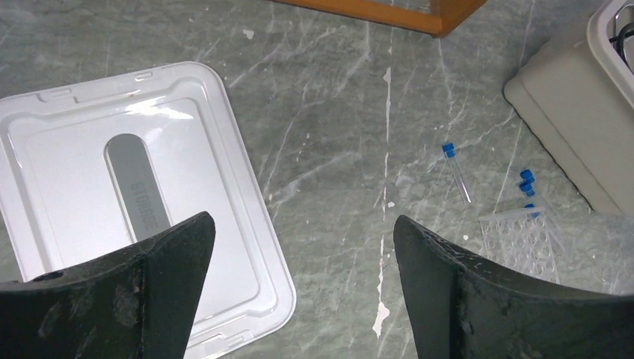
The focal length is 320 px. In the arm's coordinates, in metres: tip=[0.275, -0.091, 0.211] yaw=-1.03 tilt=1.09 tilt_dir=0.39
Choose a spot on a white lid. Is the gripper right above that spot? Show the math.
White lid: at (75, 134)
Going straight down, the gripper lands at: (255, 230)
Gap right in the picture: about -0.171 m
Gap up in the picture: about 0.084 m
Picture right, in the arm's axes = (cos(yaw), sin(yaw)) = (cos(-1.03), sin(-1.03)) = (0.515, -0.857)
Picture up, in the arm's axes = (-sin(yaw), cos(yaw)) = (0.857, 0.515)
Move = gap right * picture right + gap up * picture up = -0.171 * (0.515, -0.857) + 0.084 * (0.857, 0.515) = (-0.016, 0.190) m
New position = tip + move = (0.275, -0.091) + (-0.016, 0.190) = (0.259, 0.099) m
Distance to move = sqrt((-0.016)^2 + 0.190^2) = 0.191 m
Lined up (within 0.02 m)? 0.191 >= 0.02, so no
